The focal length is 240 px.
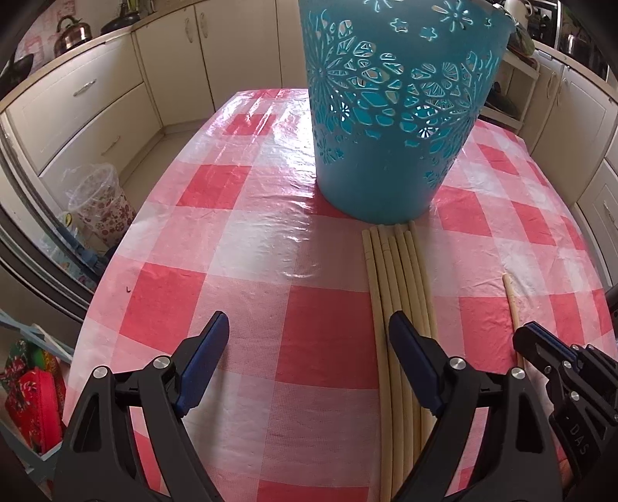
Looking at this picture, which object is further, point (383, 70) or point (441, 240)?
point (441, 240)

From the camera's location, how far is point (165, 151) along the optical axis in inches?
41.02

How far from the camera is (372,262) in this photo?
0.491 feet

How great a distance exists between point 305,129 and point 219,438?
284 mm

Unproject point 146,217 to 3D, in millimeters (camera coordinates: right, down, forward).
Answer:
(-139, -29, 171)

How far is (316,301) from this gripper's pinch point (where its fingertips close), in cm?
0.9

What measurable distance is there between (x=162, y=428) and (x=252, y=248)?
12.5 cm

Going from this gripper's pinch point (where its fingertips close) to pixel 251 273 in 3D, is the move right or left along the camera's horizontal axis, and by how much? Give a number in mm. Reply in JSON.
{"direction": "left", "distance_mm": 35}

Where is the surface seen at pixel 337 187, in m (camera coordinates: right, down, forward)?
(0.021, -0.044, 0.160)

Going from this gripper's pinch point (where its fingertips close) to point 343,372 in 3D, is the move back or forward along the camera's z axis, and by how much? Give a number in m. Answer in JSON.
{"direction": "back", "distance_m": 0.019}

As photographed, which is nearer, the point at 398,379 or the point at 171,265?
the point at 398,379

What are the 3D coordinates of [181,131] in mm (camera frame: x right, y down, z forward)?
(-741, -709, 1131)

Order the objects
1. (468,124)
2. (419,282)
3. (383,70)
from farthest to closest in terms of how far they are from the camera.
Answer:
(419,282) > (468,124) > (383,70)

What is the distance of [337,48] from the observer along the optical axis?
0.079 metres

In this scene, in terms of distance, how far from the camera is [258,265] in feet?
0.489

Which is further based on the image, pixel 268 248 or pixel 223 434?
pixel 268 248

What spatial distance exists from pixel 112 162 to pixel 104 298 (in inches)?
43.45

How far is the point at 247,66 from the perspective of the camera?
0.831 meters

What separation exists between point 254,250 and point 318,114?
9.6cm

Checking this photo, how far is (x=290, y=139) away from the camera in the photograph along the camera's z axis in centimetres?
23.2

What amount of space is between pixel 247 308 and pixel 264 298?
12mm

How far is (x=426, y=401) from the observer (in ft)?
0.213

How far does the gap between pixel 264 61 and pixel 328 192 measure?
105.6cm

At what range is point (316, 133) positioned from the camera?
5.70 inches

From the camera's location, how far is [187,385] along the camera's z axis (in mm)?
64

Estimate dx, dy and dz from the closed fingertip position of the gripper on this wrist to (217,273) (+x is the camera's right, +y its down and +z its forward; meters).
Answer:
(-0.057, -0.020, 0.014)

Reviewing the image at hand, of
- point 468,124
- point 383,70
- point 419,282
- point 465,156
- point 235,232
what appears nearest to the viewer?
point 383,70
